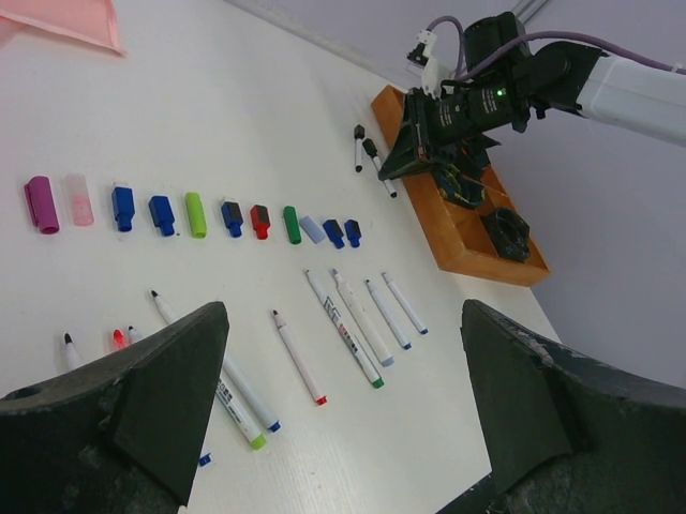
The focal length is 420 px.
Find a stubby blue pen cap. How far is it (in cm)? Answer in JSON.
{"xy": [161, 209], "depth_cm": 33.2}
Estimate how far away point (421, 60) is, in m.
0.558
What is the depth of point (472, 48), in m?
0.494
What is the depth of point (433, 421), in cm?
41.3
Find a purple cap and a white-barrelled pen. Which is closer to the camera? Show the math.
Purple cap: at (39, 193), depth ~ 27.9 cm
White-barrelled pen: at (319, 398), depth ~ 33.5 cm
Compare the depths: 27.9 < 33.5
Closer to the camera: purple cap
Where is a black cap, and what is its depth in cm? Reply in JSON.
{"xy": [368, 144], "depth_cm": 62.9}
